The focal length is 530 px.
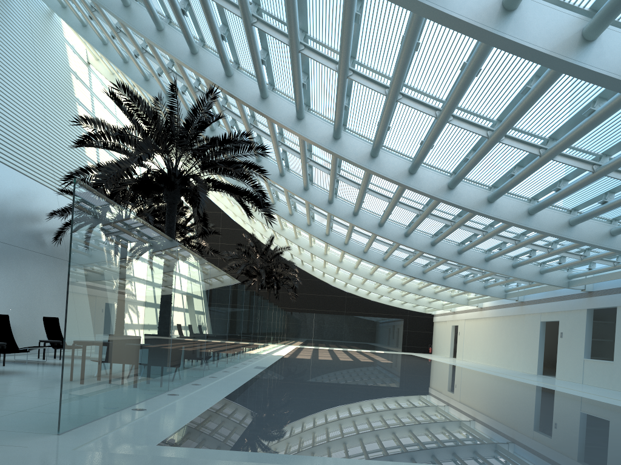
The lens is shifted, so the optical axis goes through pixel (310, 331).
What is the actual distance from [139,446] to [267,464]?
1420mm

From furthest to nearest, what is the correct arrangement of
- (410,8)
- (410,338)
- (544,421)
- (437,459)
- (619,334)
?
1. (410,338)
2. (619,334)
3. (544,421)
4. (410,8)
5. (437,459)

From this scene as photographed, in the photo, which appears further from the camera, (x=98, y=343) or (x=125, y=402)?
(x=125, y=402)

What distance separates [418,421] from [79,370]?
4849 mm

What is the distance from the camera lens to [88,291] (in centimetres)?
589

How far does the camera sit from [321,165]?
15267 millimetres

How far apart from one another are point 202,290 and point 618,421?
8.56 meters

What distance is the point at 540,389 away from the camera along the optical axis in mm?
15427

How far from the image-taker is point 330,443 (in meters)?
6.07

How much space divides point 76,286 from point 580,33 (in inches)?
245

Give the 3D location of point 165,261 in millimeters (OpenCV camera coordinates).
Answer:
(-2380, -1130, 8663)

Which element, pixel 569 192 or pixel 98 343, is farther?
pixel 569 192

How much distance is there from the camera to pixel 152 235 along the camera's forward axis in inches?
312

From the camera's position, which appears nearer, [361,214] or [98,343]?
[98,343]

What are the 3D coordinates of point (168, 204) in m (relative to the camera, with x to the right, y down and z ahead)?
(-3.42, -3.03, 12.72)

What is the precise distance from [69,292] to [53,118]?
1780cm

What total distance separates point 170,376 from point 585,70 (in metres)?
7.57

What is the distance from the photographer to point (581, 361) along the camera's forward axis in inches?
731

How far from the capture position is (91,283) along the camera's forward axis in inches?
234

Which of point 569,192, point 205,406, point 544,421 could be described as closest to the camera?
point 205,406

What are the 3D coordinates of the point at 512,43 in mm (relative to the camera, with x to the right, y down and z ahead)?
(2286, -3265, 5995)

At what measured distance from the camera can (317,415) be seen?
8.01m

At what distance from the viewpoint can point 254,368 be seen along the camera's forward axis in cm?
1627
